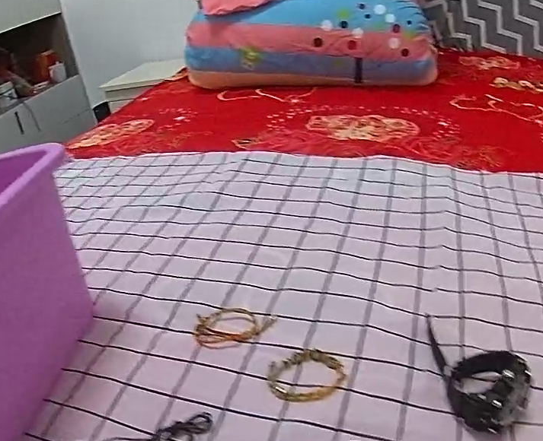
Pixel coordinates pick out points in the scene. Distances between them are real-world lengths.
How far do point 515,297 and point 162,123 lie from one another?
0.863 meters

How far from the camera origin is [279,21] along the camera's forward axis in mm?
1085

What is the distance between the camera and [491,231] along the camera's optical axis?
1.817 feet

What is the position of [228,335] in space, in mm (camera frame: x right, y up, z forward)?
(-40, -107, 424)

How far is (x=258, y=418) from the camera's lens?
1.123ft

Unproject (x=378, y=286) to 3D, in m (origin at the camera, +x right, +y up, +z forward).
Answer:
(0.111, -0.065, 0.478)

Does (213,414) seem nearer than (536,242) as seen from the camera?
Yes

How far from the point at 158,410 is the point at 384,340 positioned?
0.209 meters

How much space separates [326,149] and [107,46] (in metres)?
1.897

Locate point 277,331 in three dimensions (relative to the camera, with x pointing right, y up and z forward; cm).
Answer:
(0.6, -10.2, 42.7)

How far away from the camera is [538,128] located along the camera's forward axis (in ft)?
2.990

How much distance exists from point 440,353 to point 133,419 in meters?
0.265

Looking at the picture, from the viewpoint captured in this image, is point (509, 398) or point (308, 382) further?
point (308, 382)

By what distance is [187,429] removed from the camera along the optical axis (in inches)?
13.26

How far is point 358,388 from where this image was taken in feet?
1.178

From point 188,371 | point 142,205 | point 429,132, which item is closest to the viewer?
point 188,371

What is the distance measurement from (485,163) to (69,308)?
670mm

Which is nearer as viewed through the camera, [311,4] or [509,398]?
[509,398]

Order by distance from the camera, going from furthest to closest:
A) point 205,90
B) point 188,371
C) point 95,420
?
point 205,90, point 188,371, point 95,420

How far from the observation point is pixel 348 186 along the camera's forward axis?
674mm

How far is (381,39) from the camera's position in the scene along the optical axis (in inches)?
41.12

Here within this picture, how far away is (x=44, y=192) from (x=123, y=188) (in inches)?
15.35

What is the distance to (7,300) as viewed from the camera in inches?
12.62
